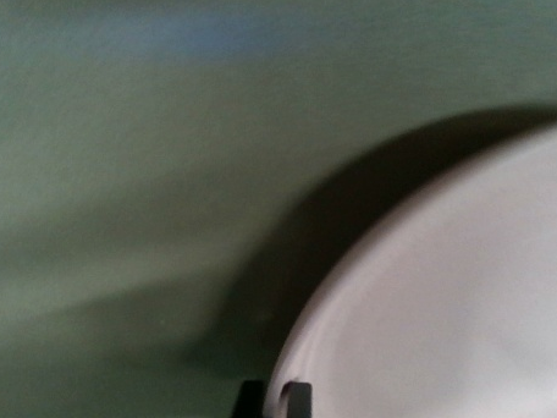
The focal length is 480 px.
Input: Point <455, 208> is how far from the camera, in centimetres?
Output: It's about 13.7 cm away.
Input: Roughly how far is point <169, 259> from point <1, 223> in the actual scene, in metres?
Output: It comes to 0.040 m.
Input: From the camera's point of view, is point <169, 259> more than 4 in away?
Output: yep
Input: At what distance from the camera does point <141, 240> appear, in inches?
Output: Its depth is about 4.9 in.
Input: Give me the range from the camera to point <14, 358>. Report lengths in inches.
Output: The depth is 5.3 in.
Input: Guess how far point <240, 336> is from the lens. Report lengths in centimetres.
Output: 14.6 cm, roughly.
